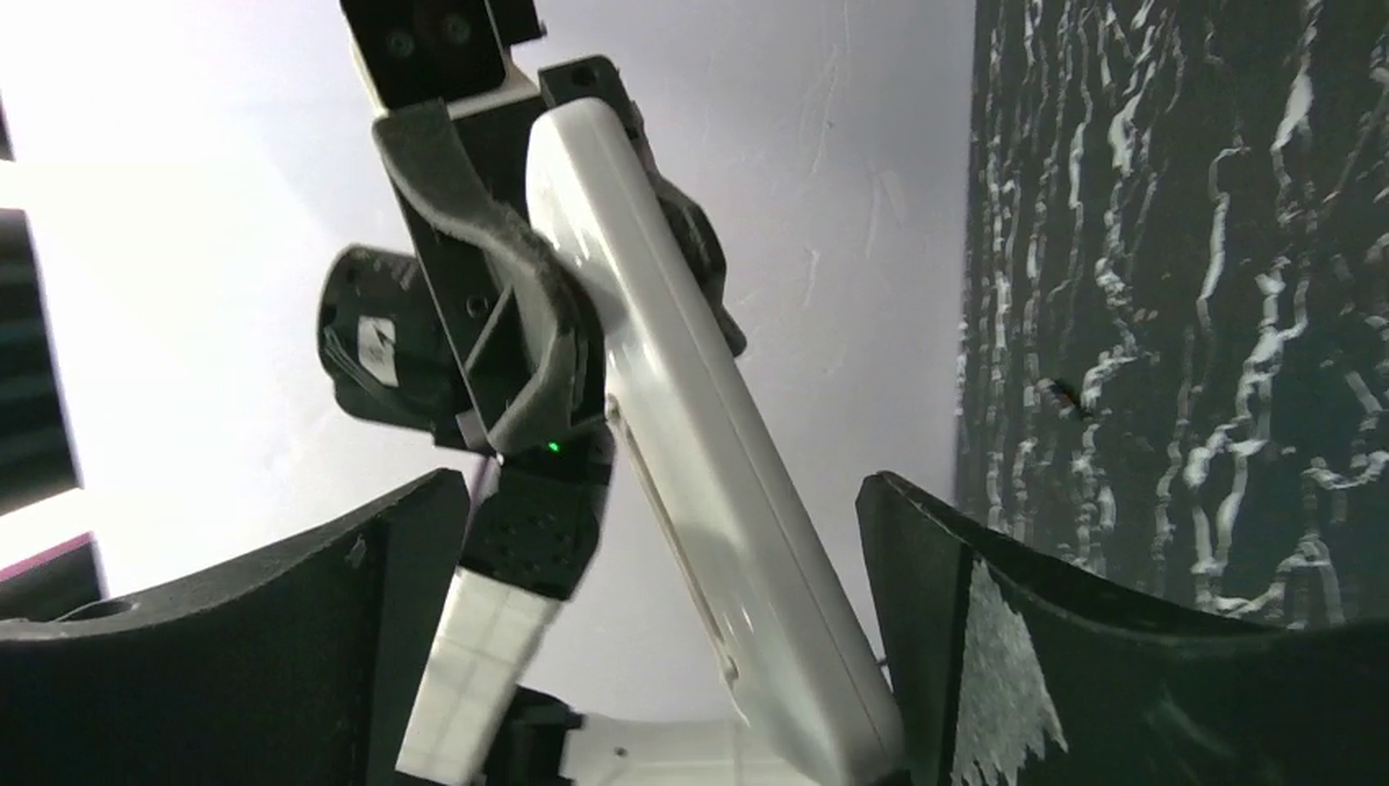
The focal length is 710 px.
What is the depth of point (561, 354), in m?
0.13
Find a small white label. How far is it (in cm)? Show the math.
Position in the image: (374, 328)
Opposite edges: (375, 319), (379, 381)
Apparent span = √((379 - 375)² + (381 - 319)²) = 62 px
Actual span ≈ 2.5 cm
Distance from the camera = focal length × actual span / apparent span = 710 × 2.5 / 62 = 28.6 cm
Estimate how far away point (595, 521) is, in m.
0.33
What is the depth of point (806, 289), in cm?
70.4
